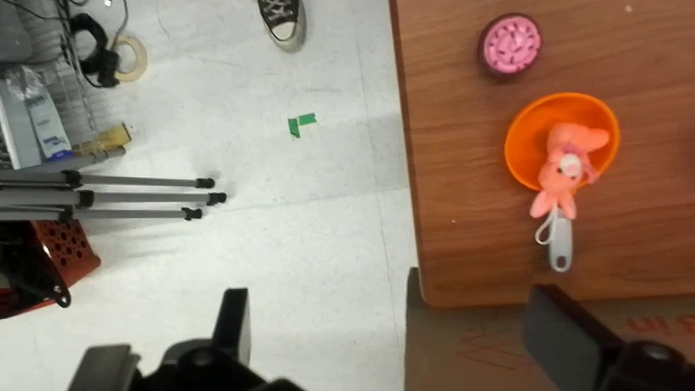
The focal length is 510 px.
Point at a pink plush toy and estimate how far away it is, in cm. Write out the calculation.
Location: (574, 139)
Edge pixels: (560, 209), (582, 125)
Span in pixels = sqrt((582 - 560)^2 + (209 - 125)^2) = 87 px
True span ≈ 7.4 cm
Distance from the camera = focal length * true span / span in pixels = 510 * 7.4 / 87 = 43.4 cm
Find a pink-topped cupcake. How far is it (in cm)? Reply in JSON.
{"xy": [509, 44], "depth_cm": 41.9}
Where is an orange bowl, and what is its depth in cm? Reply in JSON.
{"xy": [568, 106], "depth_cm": 44.7}
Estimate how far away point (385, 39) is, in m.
1.180
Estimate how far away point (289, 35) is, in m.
1.198
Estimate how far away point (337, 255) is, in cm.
137.3
